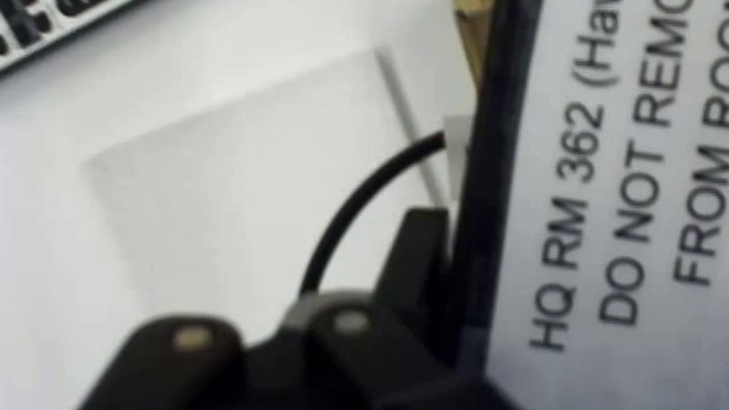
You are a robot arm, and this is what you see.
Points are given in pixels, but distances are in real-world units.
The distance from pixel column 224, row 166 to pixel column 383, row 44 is 0.073 m.
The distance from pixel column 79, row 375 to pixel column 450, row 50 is 0.188 m.
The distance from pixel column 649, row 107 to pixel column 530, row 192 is 0.020 m.
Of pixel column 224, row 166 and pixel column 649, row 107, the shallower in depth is pixel column 649, row 107.
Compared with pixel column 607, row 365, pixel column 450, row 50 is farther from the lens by 0.199 m.
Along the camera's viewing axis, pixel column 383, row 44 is 0.339 m out.
